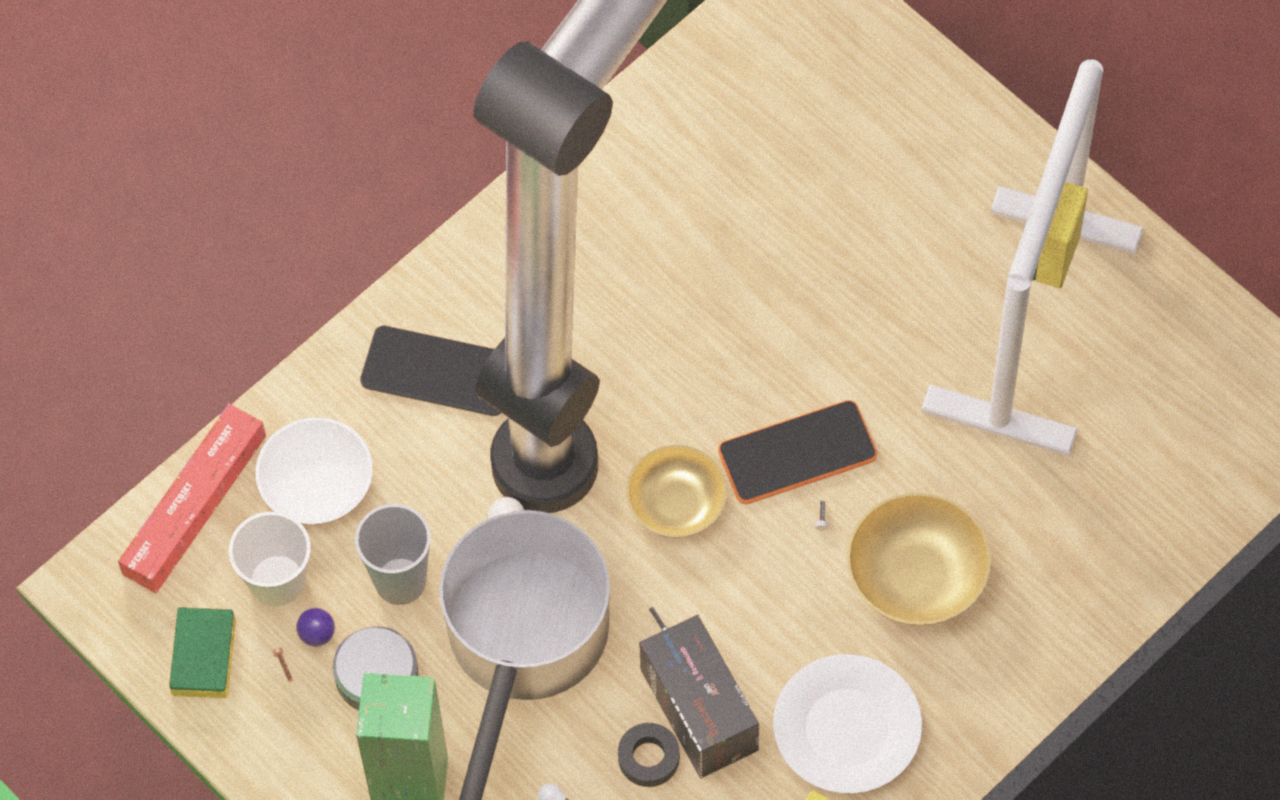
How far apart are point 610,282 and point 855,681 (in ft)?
1.717

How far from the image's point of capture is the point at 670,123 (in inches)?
173.26

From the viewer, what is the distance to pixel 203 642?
4118 millimetres

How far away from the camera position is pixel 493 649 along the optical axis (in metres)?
4.132

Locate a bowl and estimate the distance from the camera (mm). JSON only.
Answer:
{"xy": [676, 491], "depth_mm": 4205}

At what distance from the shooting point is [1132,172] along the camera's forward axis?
535.3 cm

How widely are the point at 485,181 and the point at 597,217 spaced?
1.028 metres

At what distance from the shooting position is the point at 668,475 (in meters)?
4.212

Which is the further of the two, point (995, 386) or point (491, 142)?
point (491, 142)

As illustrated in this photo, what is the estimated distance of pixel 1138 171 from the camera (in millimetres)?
5353

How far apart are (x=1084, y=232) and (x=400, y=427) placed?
75.4 cm

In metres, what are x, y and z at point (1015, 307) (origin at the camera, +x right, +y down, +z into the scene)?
(0.367, -0.090, 3.976)

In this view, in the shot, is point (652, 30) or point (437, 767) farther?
point (652, 30)

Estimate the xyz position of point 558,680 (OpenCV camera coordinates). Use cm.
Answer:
(-8.2, 28.1, 407.9)

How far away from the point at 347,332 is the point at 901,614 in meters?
0.664

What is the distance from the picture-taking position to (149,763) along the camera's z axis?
5015 mm

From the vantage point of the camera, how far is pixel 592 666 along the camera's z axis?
13.506 feet

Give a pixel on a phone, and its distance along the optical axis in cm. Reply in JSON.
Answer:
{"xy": [426, 368], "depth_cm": 426.8}
